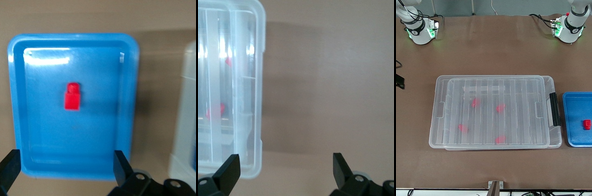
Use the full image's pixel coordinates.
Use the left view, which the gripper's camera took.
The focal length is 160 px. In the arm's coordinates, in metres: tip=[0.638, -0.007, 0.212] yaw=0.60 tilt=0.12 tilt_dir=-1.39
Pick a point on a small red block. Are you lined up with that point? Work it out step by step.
Small red block: at (72, 96)
Spot straight below the gripper: (76, 108)
Offset right in the image: about -0.006 m
Offset up in the image: about 0.033 m
Image right, in the arm's axes = (cos(yaw), sin(yaw)) = (cos(0.60), sin(0.60)) = (0.825, 0.565)
Image up, in the arm's axes = (-sin(yaw), cos(yaw)) = (-0.565, 0.825)
Move = offset right * image right + offset up * image up = -0.006 * (0.825, 0.565) + 0.033 * (-0.565, 0.825) = (-0.024, 0.024) m
New position = tip + move = (0.638, -0.007) + (-0.024, 0.024) = (0.614, 0.017) m
Distance to move = sqrt((-0.024)^2 + 0.024^2) = 0.034 m
Lined up (within 0.02 m)? 0.034 >= 0.02, so no
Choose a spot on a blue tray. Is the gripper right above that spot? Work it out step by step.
Blue tray: at (43, 130)
Spot straight below the gripper: (76, 108)
Offset right in the image: about -0.083 m
Offset up in the image: about -0.057 m
Image right, in the arm's axes = (cos(yaw), sin(yaw)) = (cos(0.60), sin(0.60)) = (0.825, 0.565)
Image up, in the arm's axes = (-sin(yaw), cos(yaw)) = (-0.565, 0.825)
Move = offset right * image right + offset up * image up = -0.083 * (0.825, 0.565) + (-0.057) * (-0.565, 0.825) = (-0.036, -0.094) m
New position = tip + move = (0.638, -0.007) + (-0.036, -0.094) = (0.602, -0.101) m
Distance to move = sqrt((-0.036)^2 + (-0.094)^2) = 0.101 m
Lined up (within 0.02 m)? 0.101 >= 0.02, so no
